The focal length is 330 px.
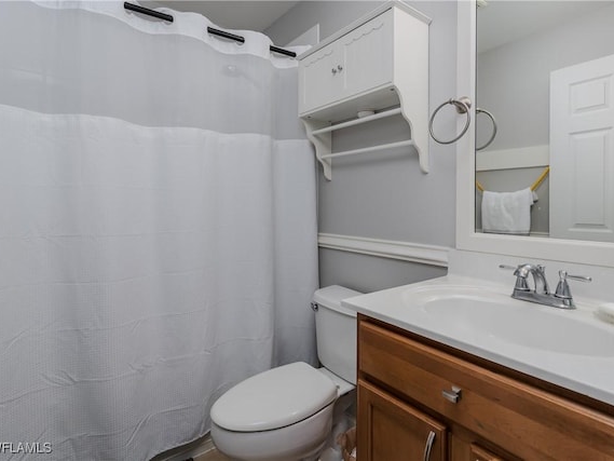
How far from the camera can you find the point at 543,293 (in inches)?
36.4

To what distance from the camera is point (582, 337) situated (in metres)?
0.78

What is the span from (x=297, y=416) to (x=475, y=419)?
659 mm

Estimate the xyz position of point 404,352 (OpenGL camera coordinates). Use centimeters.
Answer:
(24, -30, -81)

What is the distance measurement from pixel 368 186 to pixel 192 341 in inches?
42.3

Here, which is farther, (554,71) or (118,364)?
(118,364)

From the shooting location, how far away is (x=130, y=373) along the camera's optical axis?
1.39 meters

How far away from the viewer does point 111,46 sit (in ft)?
4.37

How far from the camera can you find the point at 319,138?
5.84 feet

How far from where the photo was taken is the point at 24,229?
1.22 m

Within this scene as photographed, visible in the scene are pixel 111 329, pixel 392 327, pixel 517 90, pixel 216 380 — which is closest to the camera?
pixel 392 327

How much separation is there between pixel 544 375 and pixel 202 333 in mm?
1348

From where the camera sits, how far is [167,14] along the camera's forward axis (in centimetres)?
143

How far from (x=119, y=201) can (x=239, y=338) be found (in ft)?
2.69

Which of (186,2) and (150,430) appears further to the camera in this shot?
(186,2)

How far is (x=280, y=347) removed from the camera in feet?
6.06

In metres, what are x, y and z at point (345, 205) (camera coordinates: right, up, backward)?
(0.20, 0.13, -1.72)

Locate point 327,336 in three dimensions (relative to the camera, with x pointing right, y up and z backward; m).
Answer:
(0.10, -0.48, -1.51)

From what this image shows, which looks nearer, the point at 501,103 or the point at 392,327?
the point at 392,327

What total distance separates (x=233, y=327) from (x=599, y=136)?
157 centimetres

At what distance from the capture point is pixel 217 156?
1.58m

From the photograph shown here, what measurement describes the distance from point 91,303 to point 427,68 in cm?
158

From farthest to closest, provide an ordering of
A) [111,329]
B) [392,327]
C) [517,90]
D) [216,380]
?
[216,380], [111,329], [517,90], [392,327]
